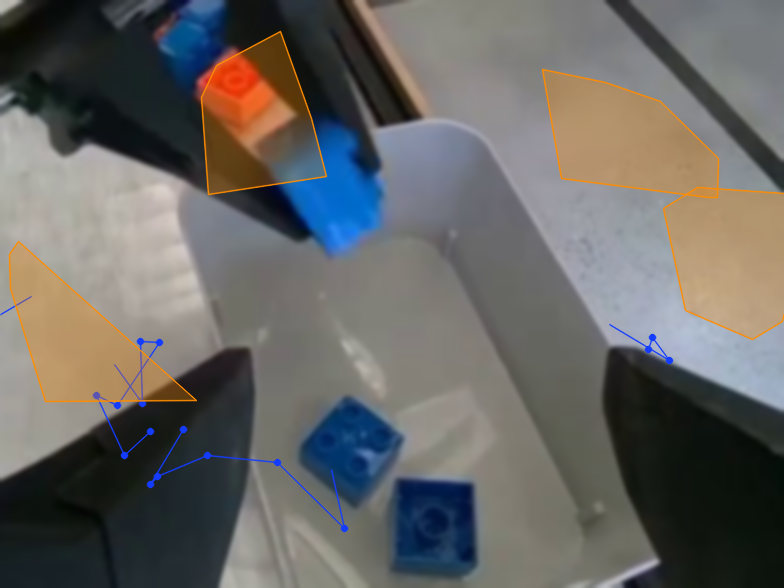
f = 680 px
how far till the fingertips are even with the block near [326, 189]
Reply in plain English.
9.0 centimeters in the pointing direction.
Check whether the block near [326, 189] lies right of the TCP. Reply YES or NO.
NO
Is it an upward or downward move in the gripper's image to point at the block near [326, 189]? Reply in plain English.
Needs to go up.
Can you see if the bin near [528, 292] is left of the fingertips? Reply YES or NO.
NO
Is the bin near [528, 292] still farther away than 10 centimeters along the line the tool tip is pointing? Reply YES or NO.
YES
